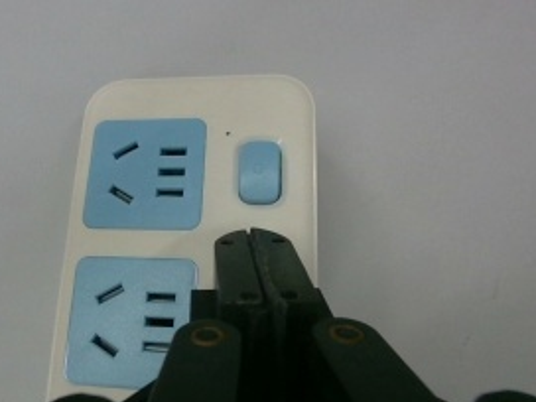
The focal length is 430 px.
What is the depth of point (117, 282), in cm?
11.5
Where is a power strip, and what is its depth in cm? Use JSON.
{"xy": [196, 164], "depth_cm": 12.1}
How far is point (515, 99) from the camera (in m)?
0.147
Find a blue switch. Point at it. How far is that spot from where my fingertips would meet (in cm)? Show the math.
Where the fingertips would meet: pixel (251, 265), depth ≈ 11.4 cm
Blue switch: pixel (259, 152), depth ≈ 11.8 cm
Forward = object depth − fingertip depth = 11.8 − 11.4 = 0.4 cm
Right of the fingertips ≈ 0.3 cm
Down from the fingertips ≈ -3.1 cm
Distance = √(forward² + right² + down²) = √(0.4² + 0.3² + (-3.1)²) = 3.1 cm
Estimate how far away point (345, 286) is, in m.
0.138
